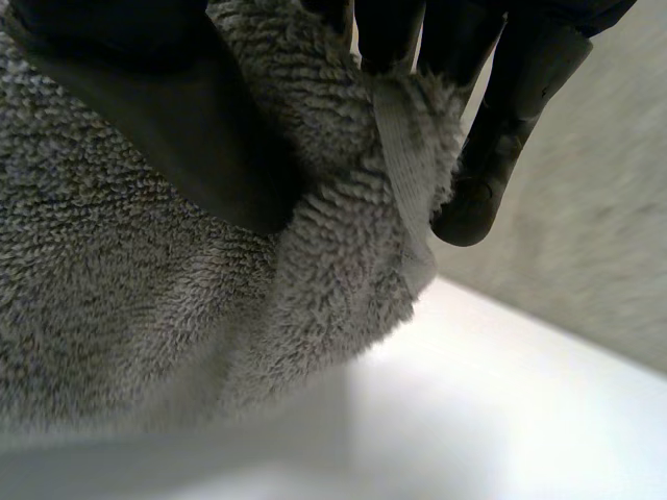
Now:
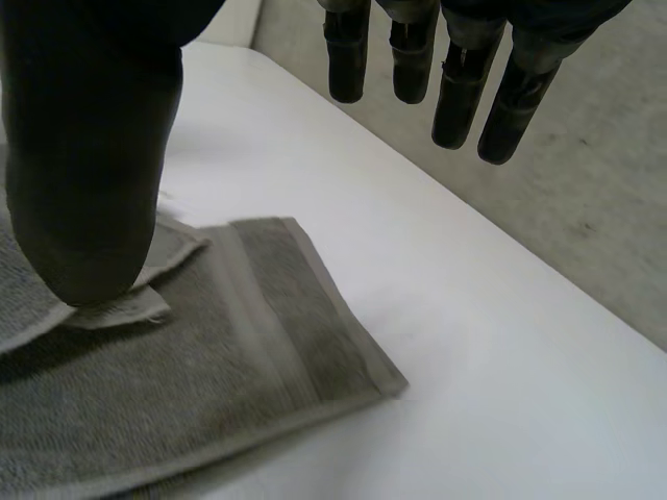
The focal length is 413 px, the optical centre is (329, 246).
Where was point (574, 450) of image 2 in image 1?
out of view
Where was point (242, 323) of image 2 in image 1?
out of view
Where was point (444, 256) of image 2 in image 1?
[537, 398]
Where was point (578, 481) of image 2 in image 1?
out of view
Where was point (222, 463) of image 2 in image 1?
out of view
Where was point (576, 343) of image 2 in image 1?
out of view
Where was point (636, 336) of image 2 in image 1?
out of view
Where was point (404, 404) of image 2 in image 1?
out of view
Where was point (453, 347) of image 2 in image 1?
out of view
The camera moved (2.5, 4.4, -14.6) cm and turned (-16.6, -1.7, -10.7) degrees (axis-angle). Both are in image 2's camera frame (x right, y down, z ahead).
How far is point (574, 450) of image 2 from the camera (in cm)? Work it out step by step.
In image 1: out of view, so can't triangulate
Estimated depth ≈ 34.1 cm
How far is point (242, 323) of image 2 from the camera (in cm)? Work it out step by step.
In image 1: out of view, so can't triangulate
Estimated depth ≈ 29.4 cm
